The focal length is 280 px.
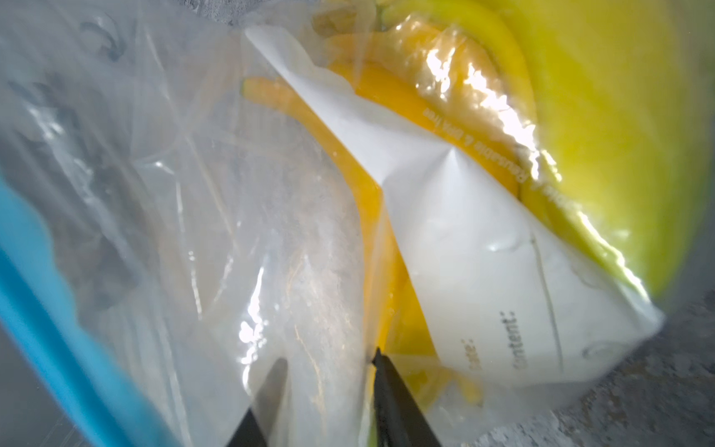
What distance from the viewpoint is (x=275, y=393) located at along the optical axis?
75 millimetres

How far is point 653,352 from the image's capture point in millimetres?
138

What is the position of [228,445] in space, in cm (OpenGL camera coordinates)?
(-3.0, -4.7, -6.3)

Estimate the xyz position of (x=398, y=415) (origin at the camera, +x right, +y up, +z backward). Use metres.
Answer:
(0.010, -0.044, -0.071)

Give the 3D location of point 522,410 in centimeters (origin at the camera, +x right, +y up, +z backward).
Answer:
(8.3, -8.8, -15.2)

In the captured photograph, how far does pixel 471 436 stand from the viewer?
156 mm

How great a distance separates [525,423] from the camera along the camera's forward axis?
0.15m

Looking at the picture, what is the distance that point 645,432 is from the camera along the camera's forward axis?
135 millimetres

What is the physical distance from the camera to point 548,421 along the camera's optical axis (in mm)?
147

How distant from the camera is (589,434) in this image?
14.1cm

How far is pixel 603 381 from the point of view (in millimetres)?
142

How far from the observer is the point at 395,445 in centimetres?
7.0
